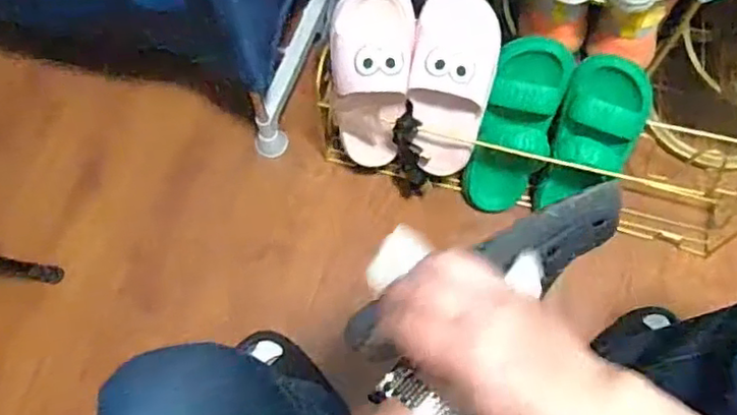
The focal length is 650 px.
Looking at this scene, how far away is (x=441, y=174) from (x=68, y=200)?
553 mm

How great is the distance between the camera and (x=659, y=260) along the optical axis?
975mm

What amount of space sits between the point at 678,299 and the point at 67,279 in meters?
0.910

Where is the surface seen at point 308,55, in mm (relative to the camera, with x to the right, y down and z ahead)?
(-92, -238, 1017)

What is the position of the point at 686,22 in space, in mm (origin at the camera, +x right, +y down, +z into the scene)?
(457, -265, 904)

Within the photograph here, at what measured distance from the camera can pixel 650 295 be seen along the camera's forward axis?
0.979 meters

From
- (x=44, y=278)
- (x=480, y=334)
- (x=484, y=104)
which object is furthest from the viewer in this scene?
(x=44, y=278)

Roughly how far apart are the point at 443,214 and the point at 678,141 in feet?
1.281

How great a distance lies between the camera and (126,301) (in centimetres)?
97.0

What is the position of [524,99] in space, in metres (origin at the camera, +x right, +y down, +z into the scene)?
(0.210, -0.146, 0.859)

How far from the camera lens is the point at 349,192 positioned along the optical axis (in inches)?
40.22

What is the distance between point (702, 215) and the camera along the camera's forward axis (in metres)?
0.980

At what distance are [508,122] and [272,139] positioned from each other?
0.359 metres

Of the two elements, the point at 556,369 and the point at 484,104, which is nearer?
the point at 556,369

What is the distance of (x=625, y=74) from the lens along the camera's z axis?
84.2 cm

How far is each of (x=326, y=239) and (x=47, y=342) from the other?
41.3cm

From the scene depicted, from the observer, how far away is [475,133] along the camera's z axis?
0.887 metres

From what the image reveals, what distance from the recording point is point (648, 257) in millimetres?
977

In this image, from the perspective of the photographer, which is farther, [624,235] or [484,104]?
[624,235]

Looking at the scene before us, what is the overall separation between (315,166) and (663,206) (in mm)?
550

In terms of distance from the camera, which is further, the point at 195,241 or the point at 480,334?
the point at 195,241

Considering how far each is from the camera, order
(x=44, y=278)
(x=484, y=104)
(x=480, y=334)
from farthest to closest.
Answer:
1. (x=44, y=278)
2. (x=484, y=104)
3. (x=480, y=334)

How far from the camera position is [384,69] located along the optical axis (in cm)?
82.5
